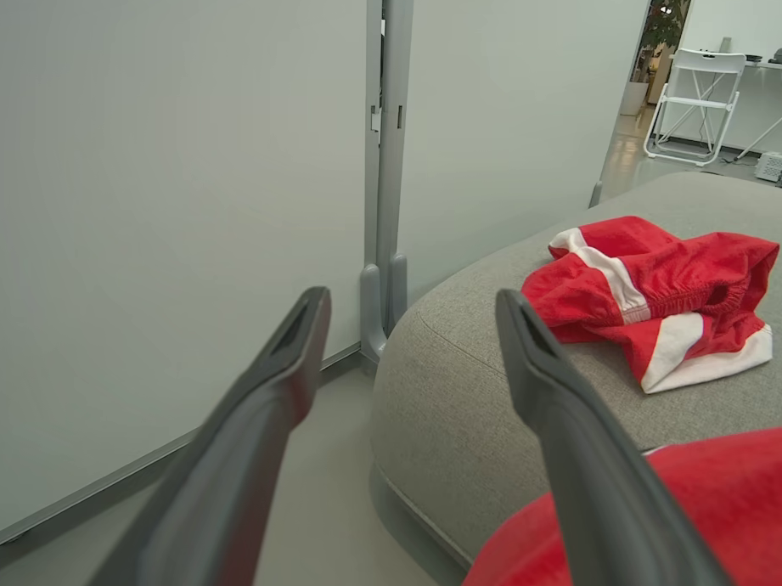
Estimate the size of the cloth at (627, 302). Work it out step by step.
Real size ≈ 23.4 cm
Endpoints: (523, 285), (767, 325)
Apparent size = sqrt((767 - 523)^2 + (325 - 285)^2) = 247 px
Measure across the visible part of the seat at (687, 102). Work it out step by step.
Real size ≈ 50.2 cm
Endpoints: (661, 93), (731, 117)
Apparent size = sqrt((731 - 661)^2 + (117 - 93)^2) = 74 px
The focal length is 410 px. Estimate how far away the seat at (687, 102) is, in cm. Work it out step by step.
Distance = focal length * real size / apparent size = 410 * 50.2 / 74 = 278.1 cm
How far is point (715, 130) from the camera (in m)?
2.98
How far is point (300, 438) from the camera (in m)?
0.66
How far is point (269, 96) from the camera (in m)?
0.49
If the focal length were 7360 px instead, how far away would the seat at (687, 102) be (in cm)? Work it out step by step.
Distance = focal length * real size / apparent size = 7360 * 50.2 / 74 = 4992.9 cm
